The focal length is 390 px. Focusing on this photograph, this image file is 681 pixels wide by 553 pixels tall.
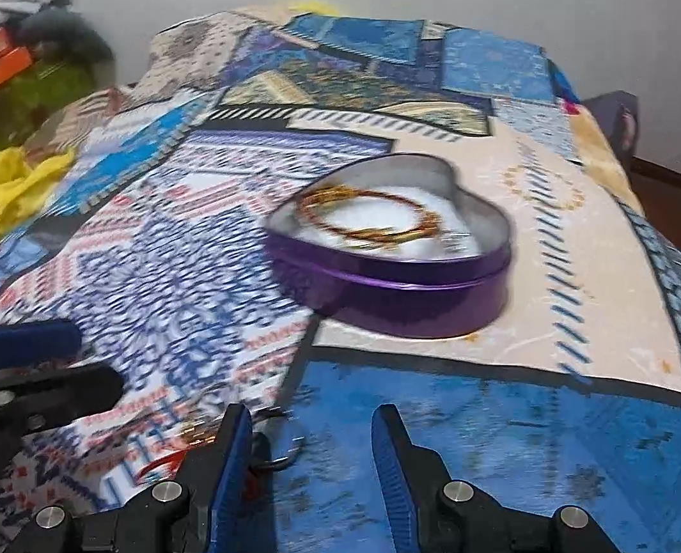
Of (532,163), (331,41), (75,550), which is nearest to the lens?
(75,550)

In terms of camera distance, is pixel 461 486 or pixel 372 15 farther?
pixel 372 15

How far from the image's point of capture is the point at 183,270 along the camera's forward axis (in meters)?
0.196

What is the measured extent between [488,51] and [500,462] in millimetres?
715

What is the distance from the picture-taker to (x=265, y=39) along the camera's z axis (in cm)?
55.1

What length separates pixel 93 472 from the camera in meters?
0.112

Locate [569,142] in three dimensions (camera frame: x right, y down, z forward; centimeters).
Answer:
(33.8, -20.4, 48.9)

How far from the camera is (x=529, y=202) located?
21.1 centimetres

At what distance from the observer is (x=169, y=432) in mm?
128

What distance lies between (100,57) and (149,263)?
177.1 centimetres

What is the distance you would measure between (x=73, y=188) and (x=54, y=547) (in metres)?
0.284

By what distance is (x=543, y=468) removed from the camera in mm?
100

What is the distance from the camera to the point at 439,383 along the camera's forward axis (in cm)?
13.0

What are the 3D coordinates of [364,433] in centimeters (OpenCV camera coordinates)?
(0.8, 5.1, 12.2)

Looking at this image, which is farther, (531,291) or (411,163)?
(411,163)

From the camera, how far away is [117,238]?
218 millimetres

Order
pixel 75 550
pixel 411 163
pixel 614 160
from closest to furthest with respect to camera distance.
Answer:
1. pixel 75 550
2. pixel 411 163
3. pixel 614 160

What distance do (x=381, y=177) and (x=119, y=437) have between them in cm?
17.3

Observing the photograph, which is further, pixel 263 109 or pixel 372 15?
pixel 372 15

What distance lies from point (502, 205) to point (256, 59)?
466mm

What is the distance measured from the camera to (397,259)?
133mm

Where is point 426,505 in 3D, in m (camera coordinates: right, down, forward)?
(0.019, 0.047, 0.072)

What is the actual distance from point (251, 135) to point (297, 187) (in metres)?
0.085
